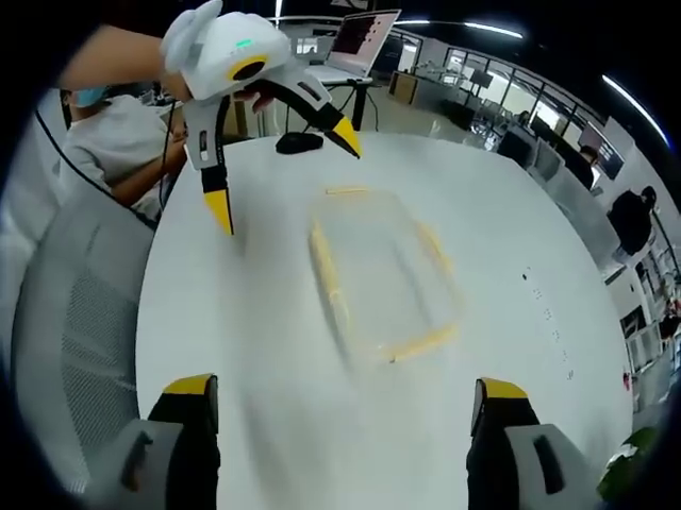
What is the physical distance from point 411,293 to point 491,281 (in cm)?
14.9

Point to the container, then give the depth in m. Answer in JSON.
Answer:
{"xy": [384, 271], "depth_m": 0.277}

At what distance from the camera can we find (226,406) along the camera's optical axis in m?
0.17

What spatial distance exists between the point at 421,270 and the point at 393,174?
230 mm

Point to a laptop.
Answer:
(362, 43)

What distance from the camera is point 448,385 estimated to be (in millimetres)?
204

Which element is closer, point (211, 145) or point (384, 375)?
point (211, 145)

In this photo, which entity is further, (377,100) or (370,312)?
(377,100)

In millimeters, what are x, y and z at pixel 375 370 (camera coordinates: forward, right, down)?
(209, 33, 100)

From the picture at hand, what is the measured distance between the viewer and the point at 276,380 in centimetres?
19.2

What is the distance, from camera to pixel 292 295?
244 millimetres

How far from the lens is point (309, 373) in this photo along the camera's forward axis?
200 millimetres

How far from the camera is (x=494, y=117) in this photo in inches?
114.93

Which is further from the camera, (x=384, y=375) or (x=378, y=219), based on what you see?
(x=378, y=219)

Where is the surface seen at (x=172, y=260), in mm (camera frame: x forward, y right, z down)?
(248, -237, -15)

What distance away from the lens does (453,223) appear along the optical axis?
351 mm

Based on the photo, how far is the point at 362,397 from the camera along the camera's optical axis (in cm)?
19.2

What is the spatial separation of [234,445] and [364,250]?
27.6 cm

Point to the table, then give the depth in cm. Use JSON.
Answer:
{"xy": [255, 351], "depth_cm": 20.5}

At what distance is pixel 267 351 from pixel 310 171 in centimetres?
31.8
